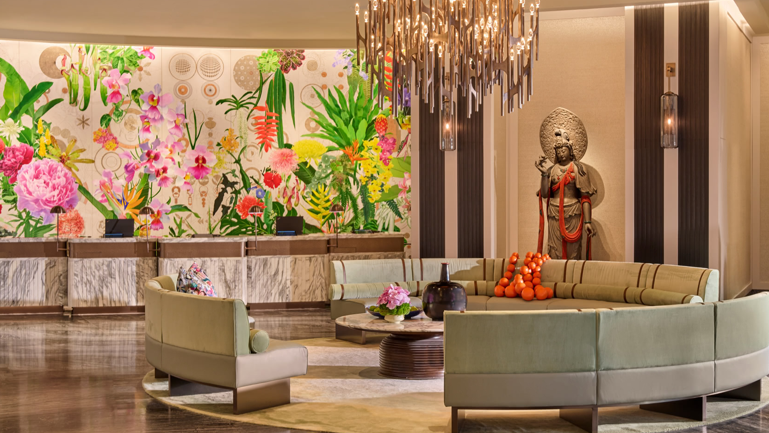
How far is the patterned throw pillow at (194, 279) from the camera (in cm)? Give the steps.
Endpoints: (176, 289), (215, 289)
True size ~ 32.6 cm
Apparent size = 215 - 176 = 39 px
Focal length ~ 850 px
Distance = focal length * true size / apparent size = 850 * 32.6 / 39 = 710.5 cm
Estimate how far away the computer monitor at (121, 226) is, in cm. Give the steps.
Endpoints: (105, 228), (134, 228)
True size ~ 37.7 cm
Apparent size = 134 - 105 = 29 px
Distance = focal length * true size / apparent size = 850 * 37.7 / 29 = 1105.0 cm
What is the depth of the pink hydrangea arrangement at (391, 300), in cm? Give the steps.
Endpoints: (370, 307), (411, 307)
True size ~ 35.4 cm
Apparent size = 411 - 370 = 41 px
Distance = focal length * true size / apparent size = 850 * 35.4 / 41 = 733.9 cm
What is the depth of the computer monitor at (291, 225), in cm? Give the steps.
Endpoints: (275, 225), (303, 225)
True size ~ 37.2 cm
Apparent size = 303 - 275 = 28 px
Distance = focal length * true size / apparent size = 850 * 37.2 / 28 = 1129.3 cm
